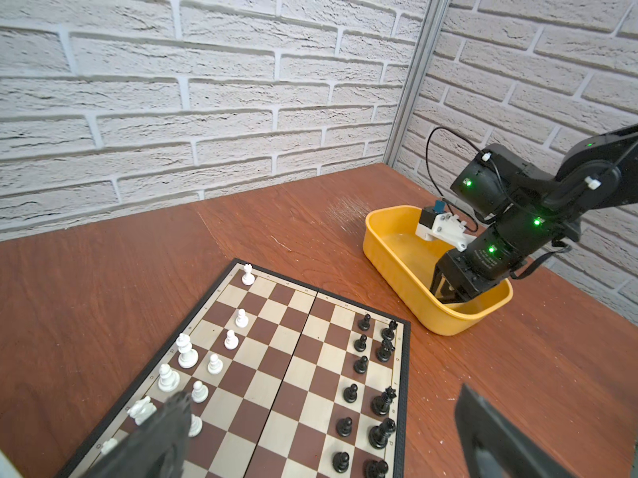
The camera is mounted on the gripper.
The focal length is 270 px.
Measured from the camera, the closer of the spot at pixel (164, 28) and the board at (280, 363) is the board at (280, 363).
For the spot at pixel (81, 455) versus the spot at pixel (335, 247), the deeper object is the spot at pixel (335, 247).
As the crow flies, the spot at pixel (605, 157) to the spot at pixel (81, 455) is 0.549 meters.
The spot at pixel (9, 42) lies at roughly 0.330 meters from the camera.
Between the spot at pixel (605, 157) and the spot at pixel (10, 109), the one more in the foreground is the spot at pixel (605, 157).
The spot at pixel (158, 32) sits 0.406 meters from the camera.
